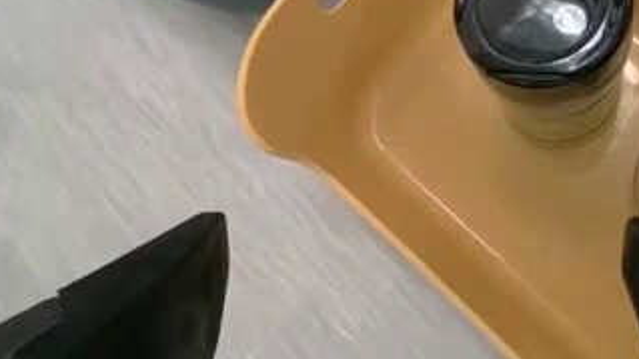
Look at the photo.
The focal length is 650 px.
Question: Let me know the depth of the surface at (383, 115). Reply in plain English.
Answer: 271 mm or so.

Question: distance from camera to the yellow bin at (381, 147)? Reply in plain English.
Answer: Close to 270 mm.

Question: Please estimate how far the yellow bin at (381, 147) lies from the surface at (383, 115). Reply in plain English.
Answer: About 14 mm.

Question: depth from camera for the surface at (297, 21)
Reply in plain English.
Answer: It's about 224 mm away.

Question: So how much further back is the surface at (423, 341) than the surface at (37, 325), then? Reply in plain English.
Answer: It's 194 mm farther away.

Question: checking depth order, the surface at (59, 351) or the surface at (49, 189) nearer the camera? Reply in plain English.
Answer: Pretty sure it's the surface at (59, 351).

Question: the camera and the surface at (449, 255) less than 500 mm apart? Write 1 for yes and 0 for no.
Answer: 1

Question: Quick check: how far is the surface at (297, 21) from the surface at (59, 351)? Reply in plain English.
Answer: 175 mm or so.

